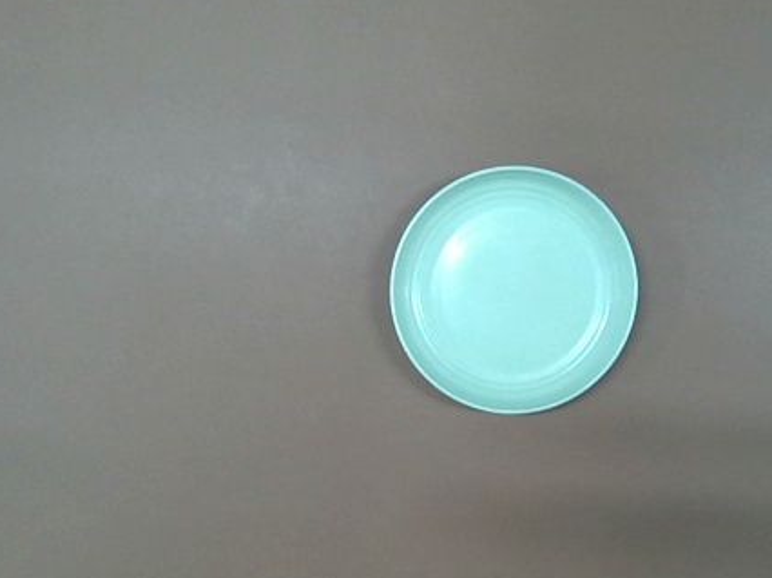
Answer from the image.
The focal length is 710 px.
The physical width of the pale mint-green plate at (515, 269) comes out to 0.199 m.
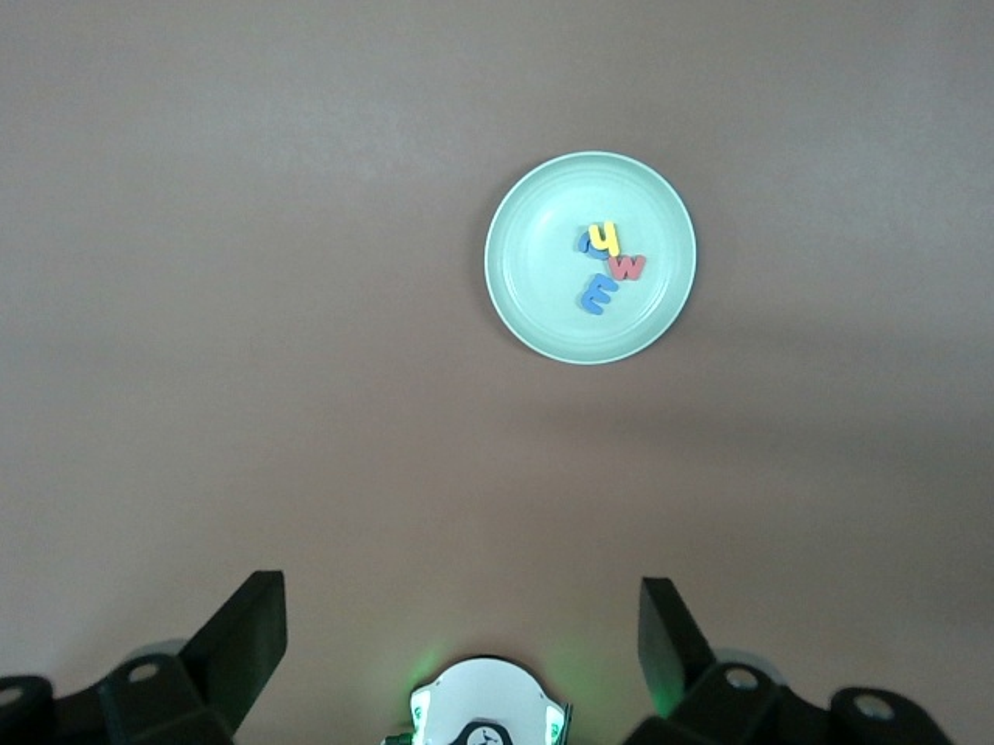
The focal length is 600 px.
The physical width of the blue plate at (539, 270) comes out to 0.198 m.
